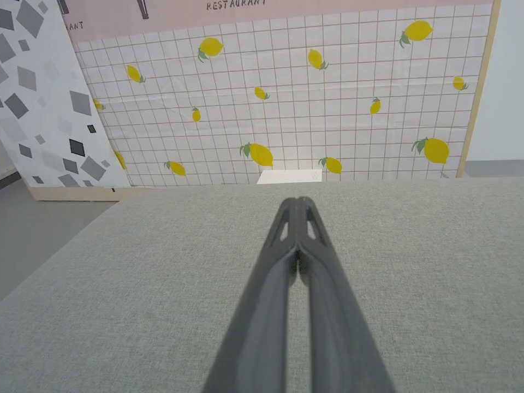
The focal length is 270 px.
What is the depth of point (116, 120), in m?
0.999
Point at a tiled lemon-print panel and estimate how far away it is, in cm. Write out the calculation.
Pixel: (289, 104)
Edges: (99, 114), (475, 89)
Apparent span = sqrt((475 - 99)**2 + (114 - 89)**2) = 377 px
Actual span ~ 128.8 cm
Depth = focal length * actual span / apparent span = 270 * 128.8 / 377 = 92.2 cm
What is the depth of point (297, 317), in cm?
21.8
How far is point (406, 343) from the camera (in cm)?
18.8
